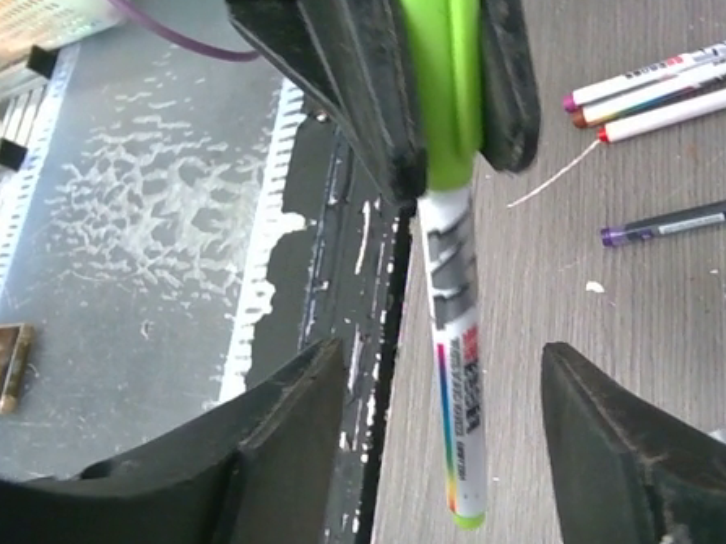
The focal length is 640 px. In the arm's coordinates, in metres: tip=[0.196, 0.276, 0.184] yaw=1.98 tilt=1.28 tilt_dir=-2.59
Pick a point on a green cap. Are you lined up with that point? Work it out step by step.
Green cap: at (434, 46)
Where the gripper would land if lowered vertically: (614, 441)
Gap right in the image ~ 0.030 m (measured in the arm's xy plane; from this camera angle, the point appears left of the landing spot)
Gap up in the image ~ 0.029 m
Image right, in the arm's axes = (cos(yaw), sin(yaw)) = (cos(1.98), sin(1.98)) = (-0.398, 0.917)
Image up, in the arm's axes = (-sin(yaw), cos(yaw)) = (-0.917, -0.398)
Move = gap right * image right + gap up * image up = 0.030 * (-0.398, 0.917) + 0.029 * (-0.917, -0.398) = (-0.039, 0.016) m
New position = tip + move = (0.196, 0.276) + (-0.039, 0.016) = (0.157, 0.292) m
Length of the move = sqrt((-0.039)**2 + 0.016**2) = 0.042 m
Lined up (within 0.02 m)? 0.042 >= 0.02, so no
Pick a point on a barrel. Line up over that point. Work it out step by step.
Barrel: at (457, 369)
Where the gripper would land if lowered vertically: (614, 441)
Gap right in the image ~ 0.013 m (measured in the arm's xy plane; from this camera angle, the point appears left of the landing spot)
Gap up in the image ~ -0.009 m (measured in the arm's xy plane; from this camera angle, the point appears above the landing spot)
Image right, in the arm's axes = (cos(yaw), sin(yaw)) = (cos(1.98), sin(1.98)) = (-0.398, 0.917)
Image up, in the arm's axes = (-sin(yaw), cos(yaw)) = (-0.917, -0.398)
Move = gap right * image right + gap up * image up = 0.013 * (-0.398, 0.917) + (-0.009) * (-0.917, -0.398) = (0.003, 0.016) m
New position = tip + move = (0.196, 0.276) + (0.003, 0.016) = (0.199, 0.292) m
Length of the move = sqrt(0.003**2 + 0.016**2) = 0.016 m
Lined up before moving (within 0.02 m)? 0.016 < 0.02, so yes
